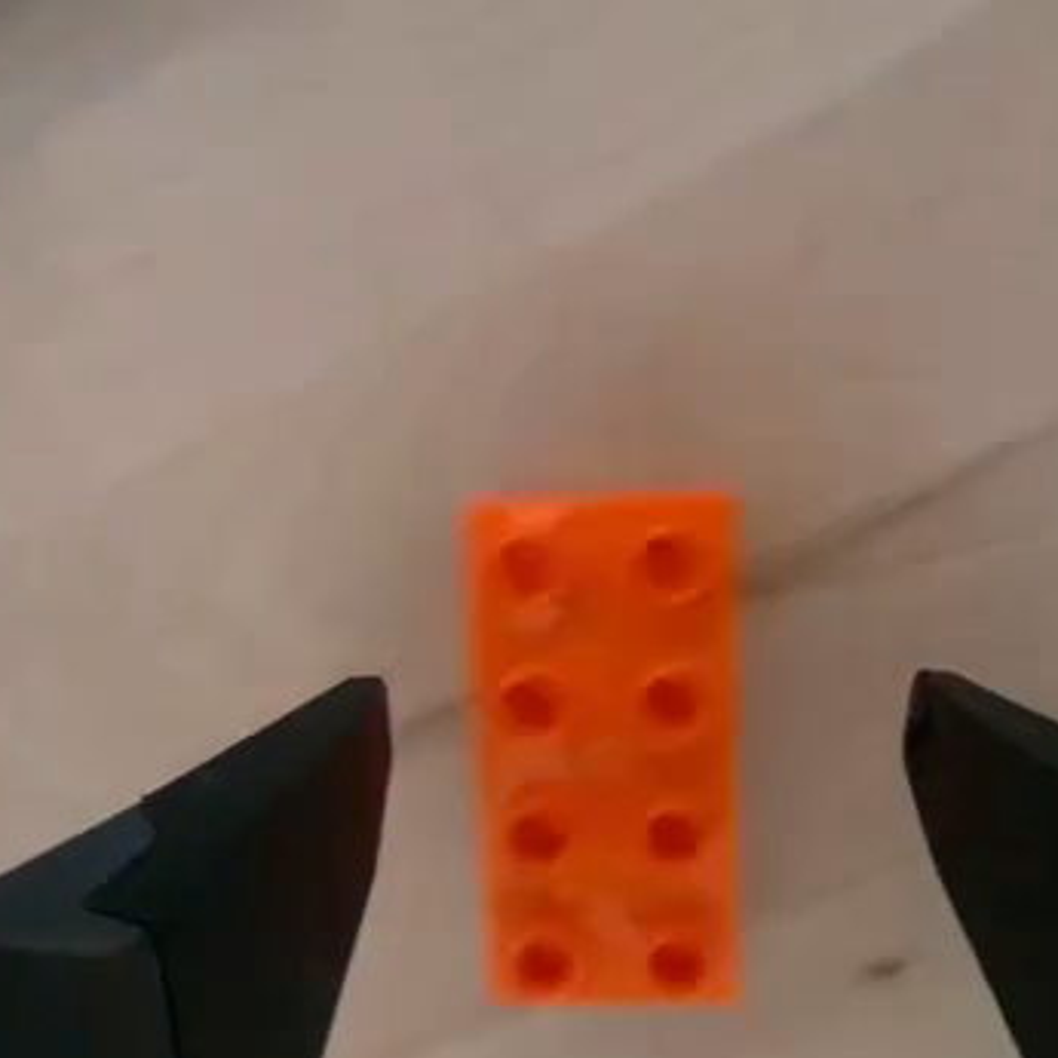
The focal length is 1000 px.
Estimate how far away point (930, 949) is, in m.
0.143
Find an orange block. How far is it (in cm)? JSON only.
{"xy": [605, 746], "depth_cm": 12.0}
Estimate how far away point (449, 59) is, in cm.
13.3
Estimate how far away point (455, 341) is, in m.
0.138
